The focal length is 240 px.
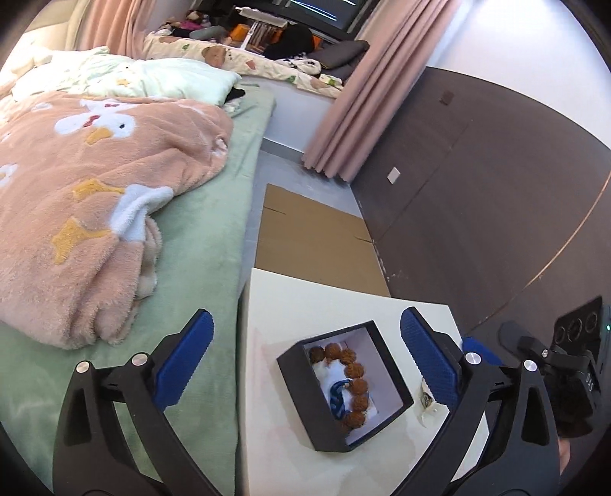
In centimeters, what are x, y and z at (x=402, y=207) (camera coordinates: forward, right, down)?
(123.1, 54.2, -21.2)

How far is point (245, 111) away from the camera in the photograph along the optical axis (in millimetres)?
789

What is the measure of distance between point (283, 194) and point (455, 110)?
1.131 metres

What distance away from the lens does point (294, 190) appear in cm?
143.6

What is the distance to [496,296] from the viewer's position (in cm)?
61.1

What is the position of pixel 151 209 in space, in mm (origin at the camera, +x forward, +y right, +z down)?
(237, -186, -43)

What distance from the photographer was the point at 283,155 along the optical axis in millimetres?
1691

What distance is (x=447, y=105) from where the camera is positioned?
991 millimetres

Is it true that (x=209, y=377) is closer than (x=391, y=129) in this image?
Yes

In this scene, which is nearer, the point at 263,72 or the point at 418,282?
the point at 418,282

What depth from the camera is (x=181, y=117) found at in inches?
13.84

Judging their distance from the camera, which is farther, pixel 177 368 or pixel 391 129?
pixel 391 129

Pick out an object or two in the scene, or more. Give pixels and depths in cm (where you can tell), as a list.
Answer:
- dark panelled wall (477,198): 77.8 cm
- green sheet (199,237): 30.6 cm
- brown seed-bead bracelet (353,384)
- blue bracelet (337,397)
- cream table (302,305): 30.5 cm
- pink blanket (84,183)

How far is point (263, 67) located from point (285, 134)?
536mm

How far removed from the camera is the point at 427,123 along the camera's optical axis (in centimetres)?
114.6

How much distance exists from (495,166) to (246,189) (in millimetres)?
969

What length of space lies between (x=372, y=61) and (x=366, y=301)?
145.9 centimetres

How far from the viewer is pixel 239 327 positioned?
26.5 centimetres
